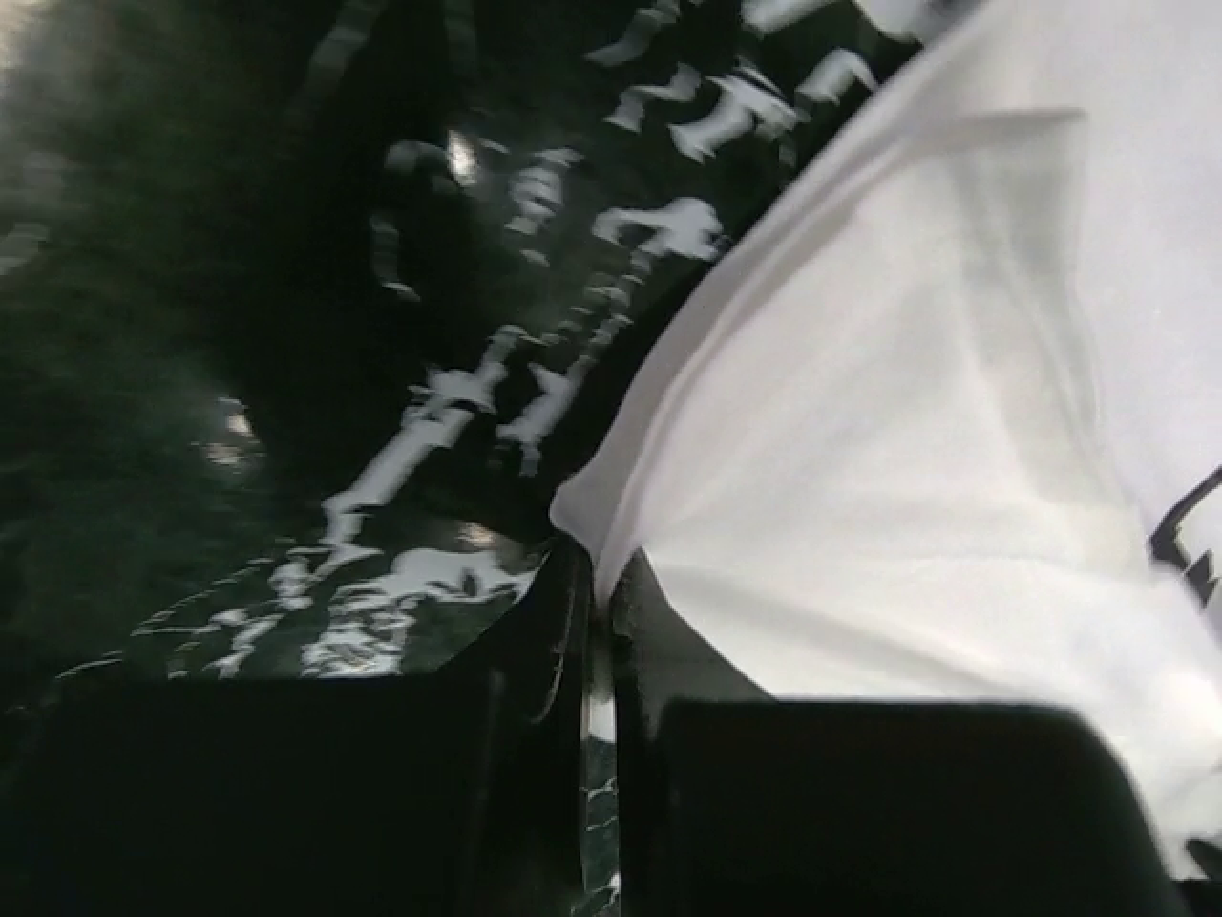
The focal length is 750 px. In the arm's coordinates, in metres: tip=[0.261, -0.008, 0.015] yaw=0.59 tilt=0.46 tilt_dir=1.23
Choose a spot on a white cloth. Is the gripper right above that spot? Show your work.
White cloth: pixel (854, 463)
Where the gripper would land: (603, 561)
Gap right in the image ≈ 0.056 m
Gap up in the image ≈ 0.012 m
Image right, in the arm's axes = (cos(yaw), sin(yaw)) = (cos(0.59), sin(0.59)) = (0.831, 0.556)
Image up, in the arm's axes = (-sin(yaw), cos(yaw)) = (-0.556, 0.831)
Move = gap right · image right + gap up · image up = 0.056 · (0.831, 0.556) + 0.012 · (-0.556, 0.831) = (0.040, 0.041) m
Goal = tip + move = (0.261, -0.008) + (0.040, 0.041) = (0.301, 0.033) m
Length of the move = √(0.040² + 0.041²) = 0.057 m
Lined up (within 0.02 m)? 0.057 ≥ 0.02, so no
